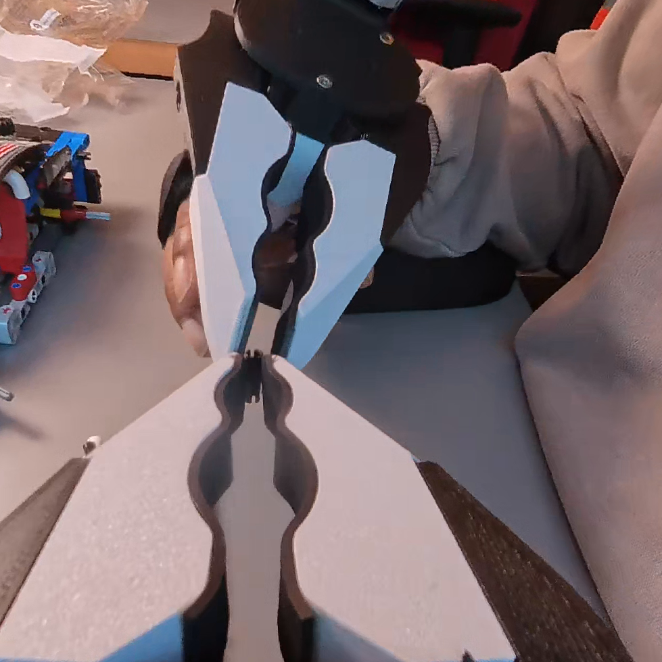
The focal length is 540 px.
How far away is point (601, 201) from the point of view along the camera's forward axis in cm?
36.2

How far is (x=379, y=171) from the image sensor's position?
8.06 inches

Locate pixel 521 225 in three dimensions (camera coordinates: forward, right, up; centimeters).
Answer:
(36.8, 11.2, 5.9)

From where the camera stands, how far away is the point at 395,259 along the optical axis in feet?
1.167

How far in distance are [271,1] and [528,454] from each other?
0.219m

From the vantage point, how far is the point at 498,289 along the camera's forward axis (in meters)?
0.369

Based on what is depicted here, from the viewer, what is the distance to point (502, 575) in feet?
0.246

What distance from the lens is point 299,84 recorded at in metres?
0.203

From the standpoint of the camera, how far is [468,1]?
96.7 centimetres

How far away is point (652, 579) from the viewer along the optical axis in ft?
0.661

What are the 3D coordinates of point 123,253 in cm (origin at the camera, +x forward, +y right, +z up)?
(35.1, -13.8, 4.8)

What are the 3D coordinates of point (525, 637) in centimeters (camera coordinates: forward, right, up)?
(6.6, 2.4, -3.8)

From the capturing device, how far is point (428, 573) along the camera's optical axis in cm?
7.4
